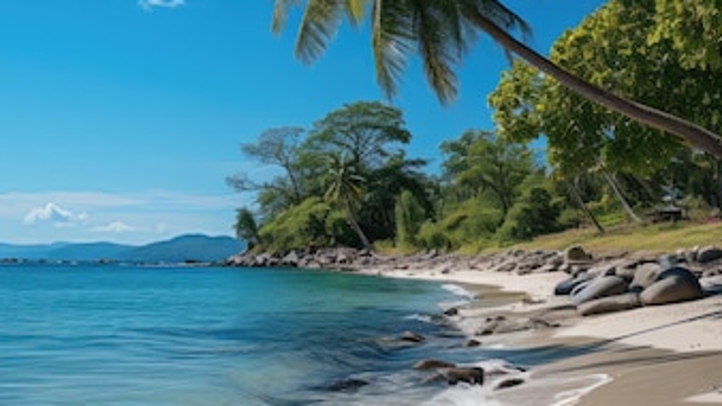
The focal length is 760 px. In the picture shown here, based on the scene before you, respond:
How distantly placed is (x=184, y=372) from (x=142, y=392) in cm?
194

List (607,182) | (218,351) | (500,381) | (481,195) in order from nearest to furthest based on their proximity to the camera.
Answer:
(500,381), (218,351), (607,182), (481,195)

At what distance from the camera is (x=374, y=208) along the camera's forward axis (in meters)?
74.7

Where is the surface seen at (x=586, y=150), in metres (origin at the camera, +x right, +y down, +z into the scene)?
(6.18, -1.45, 21.30)

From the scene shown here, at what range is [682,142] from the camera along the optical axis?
817 inches

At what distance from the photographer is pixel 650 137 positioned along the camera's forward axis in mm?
19772

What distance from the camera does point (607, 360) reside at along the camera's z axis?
10.7 meters

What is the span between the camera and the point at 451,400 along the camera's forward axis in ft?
30.7

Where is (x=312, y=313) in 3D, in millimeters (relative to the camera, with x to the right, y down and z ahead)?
(-1491, 3364, 23482)

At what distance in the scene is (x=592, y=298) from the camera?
17895mm

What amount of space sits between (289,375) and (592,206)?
2084 inches

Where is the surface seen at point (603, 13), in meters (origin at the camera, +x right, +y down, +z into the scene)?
(5.70, -4.47, 18.22)

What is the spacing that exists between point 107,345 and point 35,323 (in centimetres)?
682

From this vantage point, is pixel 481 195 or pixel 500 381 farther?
pixel 481 195

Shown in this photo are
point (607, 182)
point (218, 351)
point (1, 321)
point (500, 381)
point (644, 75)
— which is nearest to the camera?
point (500, 381)

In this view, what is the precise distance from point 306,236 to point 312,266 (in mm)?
4922

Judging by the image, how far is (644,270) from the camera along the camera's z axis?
20.6 m

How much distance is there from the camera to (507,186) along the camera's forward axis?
6574cm

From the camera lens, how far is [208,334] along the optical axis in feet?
61.0

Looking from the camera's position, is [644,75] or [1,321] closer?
[644,75]

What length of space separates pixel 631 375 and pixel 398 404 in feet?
9.12

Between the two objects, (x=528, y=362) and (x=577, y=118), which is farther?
(x=577, y=118)

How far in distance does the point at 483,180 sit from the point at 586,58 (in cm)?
4662
